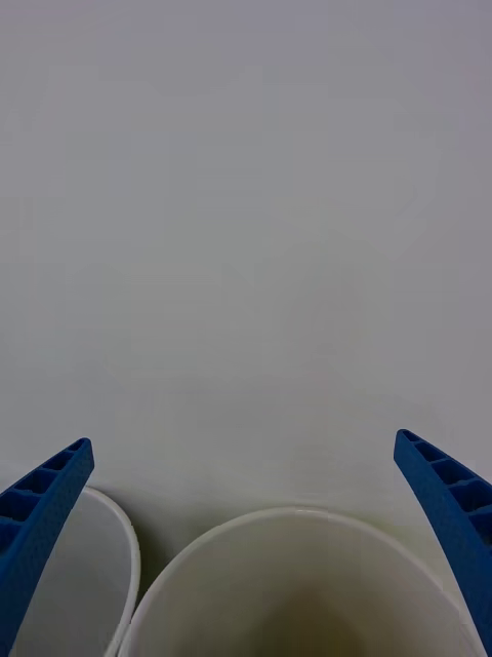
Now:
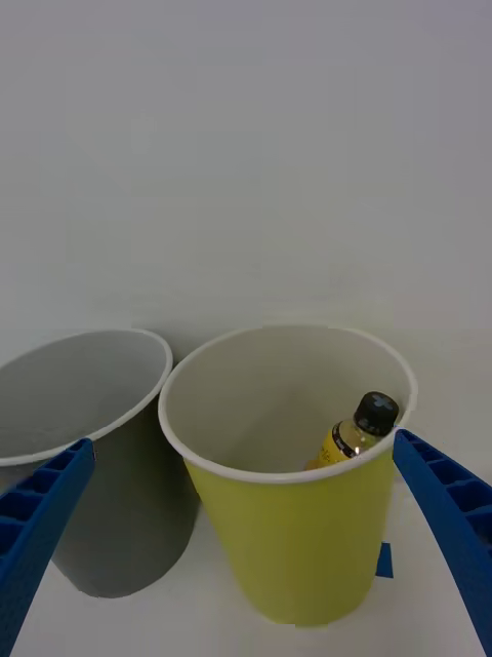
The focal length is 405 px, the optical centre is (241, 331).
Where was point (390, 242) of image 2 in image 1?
[448, 436]
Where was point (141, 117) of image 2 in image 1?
[118, 241]
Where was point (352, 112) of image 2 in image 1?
[415, 270]
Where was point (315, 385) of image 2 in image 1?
[329, 595]
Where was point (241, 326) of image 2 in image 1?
[235, 504]
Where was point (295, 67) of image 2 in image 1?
[340, 202]
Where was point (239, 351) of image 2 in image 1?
[231, 552]
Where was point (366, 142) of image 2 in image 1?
[431, 311]
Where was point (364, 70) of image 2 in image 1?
[437, 218]
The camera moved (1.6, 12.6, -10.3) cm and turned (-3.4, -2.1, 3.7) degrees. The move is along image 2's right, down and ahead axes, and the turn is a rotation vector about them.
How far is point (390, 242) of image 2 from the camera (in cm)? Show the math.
Match in image 1: (448, 436)
Lens distortion: small
With the camera's turn undone = (448, 436) rotated by (3.4, 2.1, -3.7) degrees = (470, 398)
Disparity in y = 398 - 242 = 156 px
Pixels from centre = 398 - 331 = 67 px
Depth = (focal length * move down - pixels from centre * move ahead) / disparity = (405 * 12.6 - 67 * (-10.3)) / 156 = (5103 - (-690.1)) / 156 = 5793.1 / 156 = 37.1 cm
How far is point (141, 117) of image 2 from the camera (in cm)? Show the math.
Match in image 1: (118, 241)
Lens distortion: small
With the camera's turn undone = (118, 241) rotated by (3.4, 2.1, -3.7) degrees = (126, 224)
Disparity in y = 224 - 117 = 107 px
Pixels from centre = 224 - 331 = -107 px
Depth = (focal length * move down - pixels from centre * move ahead) / disparity = (405 * 12.6 - (-107) * (-10.3)) / 107 = (5103 - 1102.1) / 107 = 4000.9 / 107 = 37.4 cm
